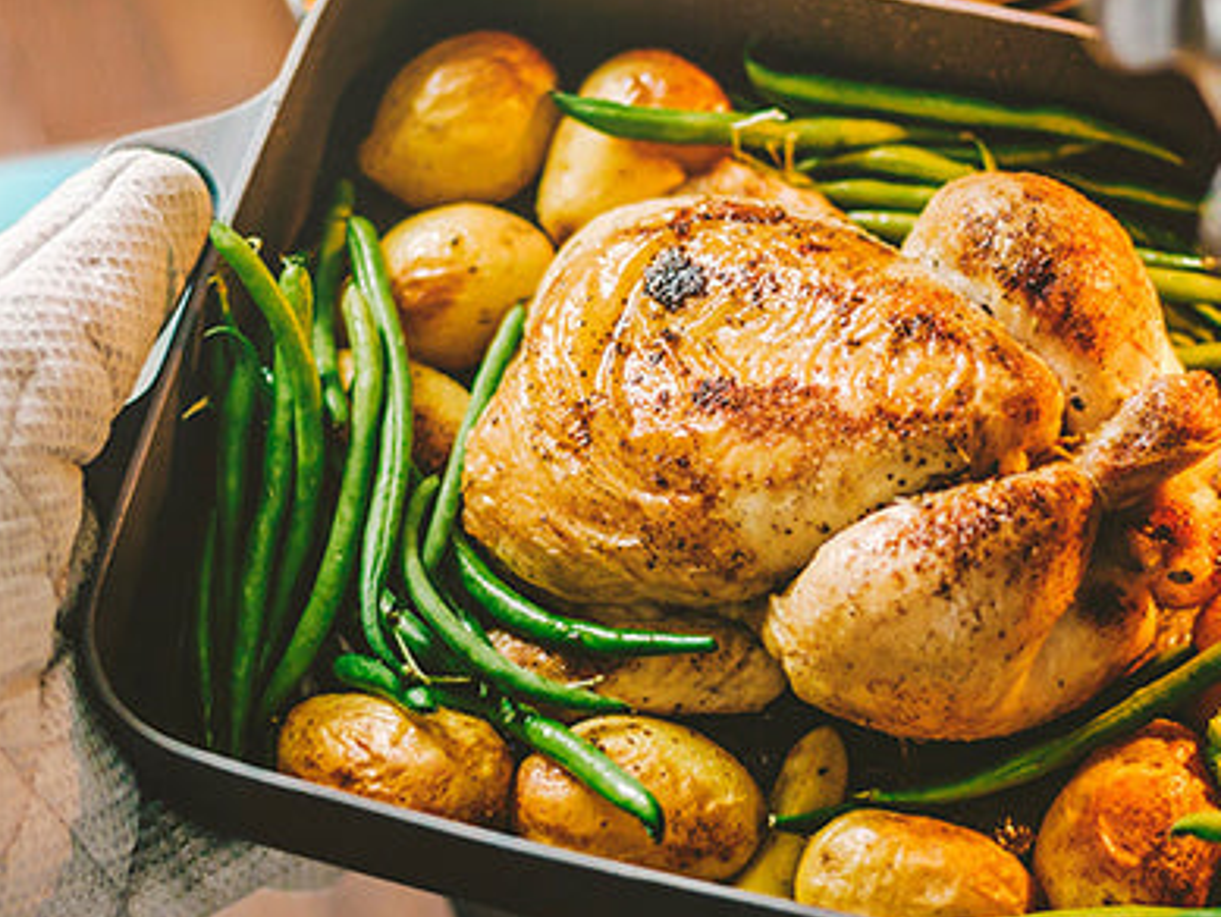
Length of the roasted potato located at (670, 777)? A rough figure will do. 6 cm, roughly.
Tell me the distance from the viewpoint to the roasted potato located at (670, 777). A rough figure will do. 51 cm or so.
